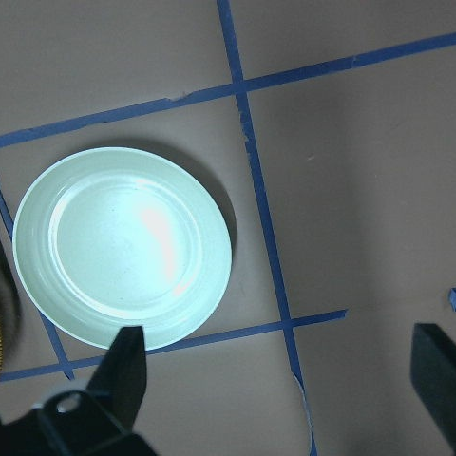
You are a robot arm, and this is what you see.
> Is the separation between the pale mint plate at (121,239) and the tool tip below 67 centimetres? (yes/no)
Yes.
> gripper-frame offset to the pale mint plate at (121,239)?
13.4 centimetres to the left / 2.7 centimetres down / 25.5 centimetres forward.
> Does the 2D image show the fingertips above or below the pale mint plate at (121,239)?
Below.
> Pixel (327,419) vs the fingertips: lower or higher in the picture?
Lower.
